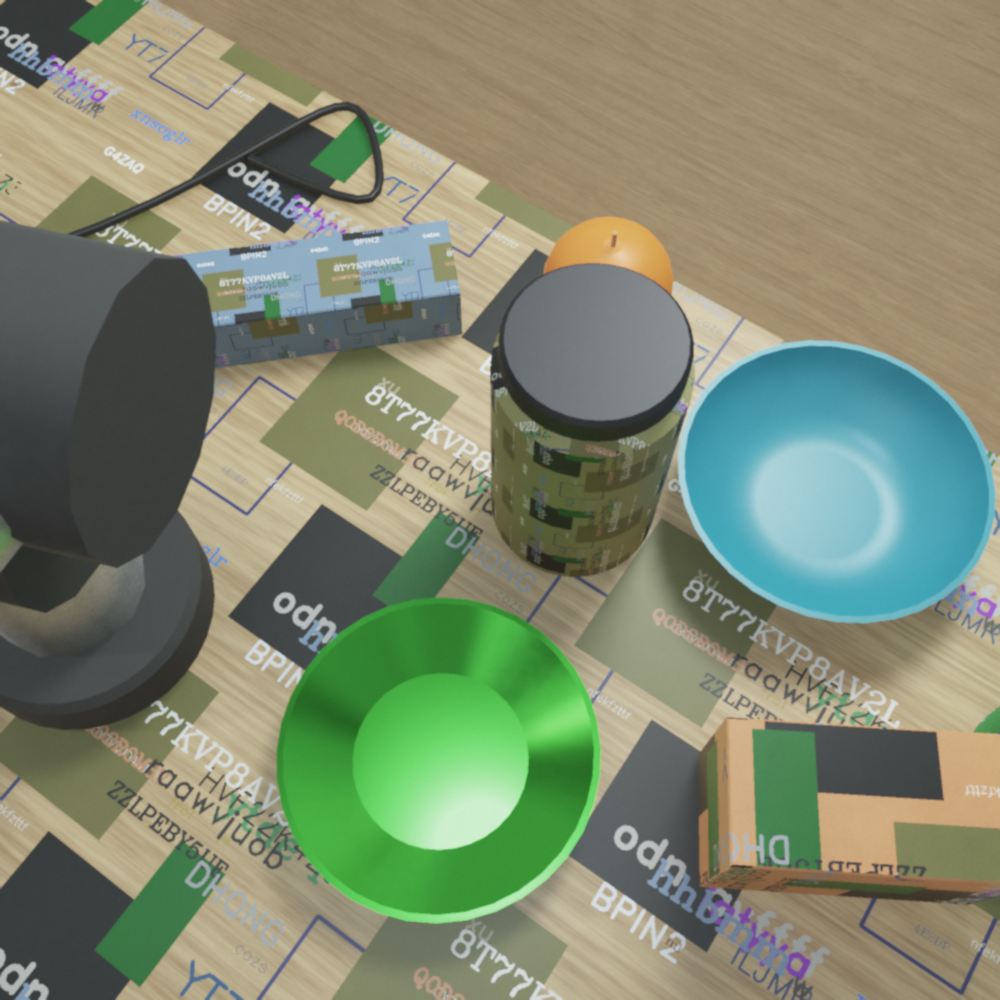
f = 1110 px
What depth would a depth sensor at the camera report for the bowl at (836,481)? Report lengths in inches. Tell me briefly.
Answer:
Its depth is about 22.5 in.
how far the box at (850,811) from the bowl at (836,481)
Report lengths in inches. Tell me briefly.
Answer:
Approximately 7.6 in.
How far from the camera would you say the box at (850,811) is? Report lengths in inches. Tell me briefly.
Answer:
Looks like 17.1 in.
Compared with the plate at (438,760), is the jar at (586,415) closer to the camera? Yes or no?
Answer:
yes
